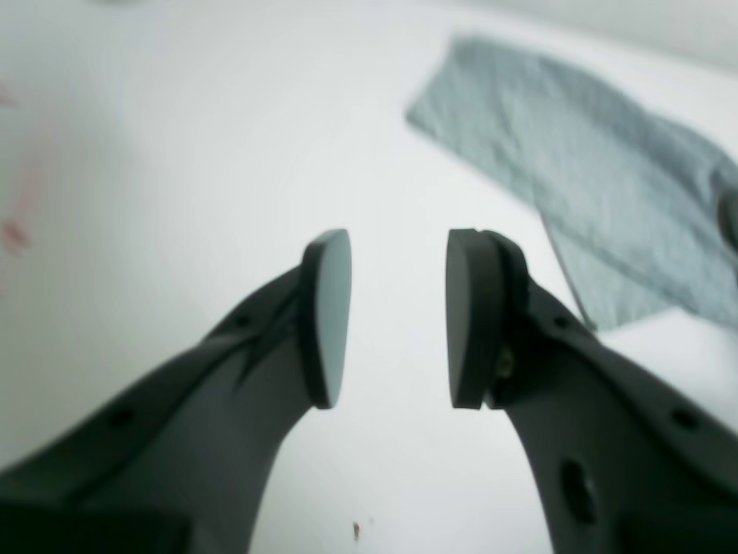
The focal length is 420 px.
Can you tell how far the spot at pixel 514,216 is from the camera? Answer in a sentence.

The camera sees the spot at pixel 514,216 at a depth of 0.355 meters.

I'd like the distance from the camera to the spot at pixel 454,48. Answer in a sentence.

The depth of the spot at pixel 454,48 is 0.402 meters.

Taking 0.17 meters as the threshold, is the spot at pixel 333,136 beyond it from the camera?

yes

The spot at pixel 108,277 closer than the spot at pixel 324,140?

yes

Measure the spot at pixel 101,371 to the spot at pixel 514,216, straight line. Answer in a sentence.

The segment joining the spot at pixel 101,371 and the spot at pixel 514,216 has a length of 0.316 meters.

